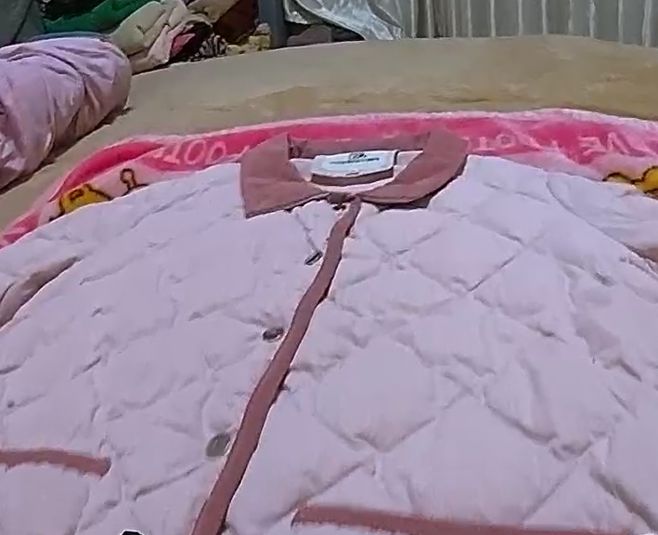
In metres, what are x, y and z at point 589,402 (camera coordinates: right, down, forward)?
(0.129, 0.064, 0.255)

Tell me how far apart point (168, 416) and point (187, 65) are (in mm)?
1735

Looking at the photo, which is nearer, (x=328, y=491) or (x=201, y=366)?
(x=328, y=491)

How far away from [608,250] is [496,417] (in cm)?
17.9

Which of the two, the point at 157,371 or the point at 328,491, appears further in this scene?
the point at 157,371

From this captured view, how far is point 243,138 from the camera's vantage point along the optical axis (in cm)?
80.0

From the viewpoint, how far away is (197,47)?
6.508 feet

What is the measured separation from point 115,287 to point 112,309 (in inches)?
1.41

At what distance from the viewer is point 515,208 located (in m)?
0.453

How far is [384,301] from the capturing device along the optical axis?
36.9 cm

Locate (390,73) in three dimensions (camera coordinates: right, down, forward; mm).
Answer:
(120, -418, 1169)

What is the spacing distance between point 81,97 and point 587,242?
1085 millimetres

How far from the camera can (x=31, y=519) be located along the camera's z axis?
224 mm

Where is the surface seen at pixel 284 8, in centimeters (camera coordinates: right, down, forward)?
(-23.5, -125.2, 254.2)

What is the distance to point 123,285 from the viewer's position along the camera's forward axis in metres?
0.455

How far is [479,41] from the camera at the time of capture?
4.908ft

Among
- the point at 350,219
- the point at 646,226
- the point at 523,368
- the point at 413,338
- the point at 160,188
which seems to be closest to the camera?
the point at 523,368

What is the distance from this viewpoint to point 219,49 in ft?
6.715

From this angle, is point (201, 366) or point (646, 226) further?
point (646, 226)

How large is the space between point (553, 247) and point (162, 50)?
6.001ft

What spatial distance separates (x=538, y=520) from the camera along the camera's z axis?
0.664ft

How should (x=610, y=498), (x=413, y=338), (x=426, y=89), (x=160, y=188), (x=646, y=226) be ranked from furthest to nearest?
(x=426, y=89) → (x=160, y=188) → (x=646, y=226) → (x=413, y=338) → (x=610, y=498)

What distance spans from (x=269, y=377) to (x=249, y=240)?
0.191 meters
